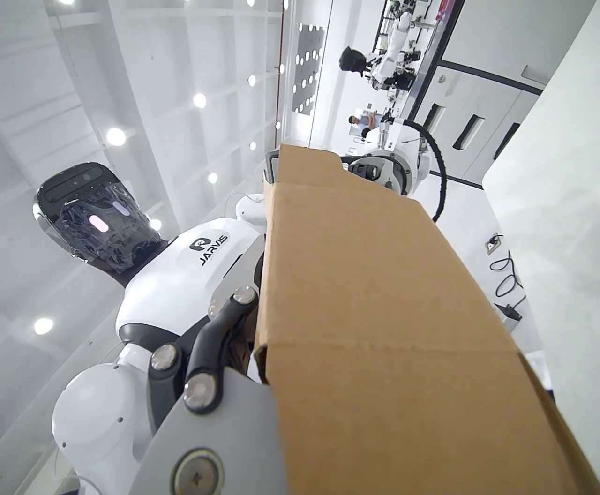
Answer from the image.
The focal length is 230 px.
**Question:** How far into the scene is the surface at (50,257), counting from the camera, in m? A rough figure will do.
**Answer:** 2.52

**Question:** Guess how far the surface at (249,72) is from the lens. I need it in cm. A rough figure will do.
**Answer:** 461

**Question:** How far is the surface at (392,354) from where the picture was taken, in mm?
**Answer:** 61

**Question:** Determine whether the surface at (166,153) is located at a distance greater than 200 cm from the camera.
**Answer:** Yep

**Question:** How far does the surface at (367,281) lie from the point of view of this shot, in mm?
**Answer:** 78

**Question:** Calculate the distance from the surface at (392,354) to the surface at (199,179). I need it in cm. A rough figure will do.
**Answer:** 470

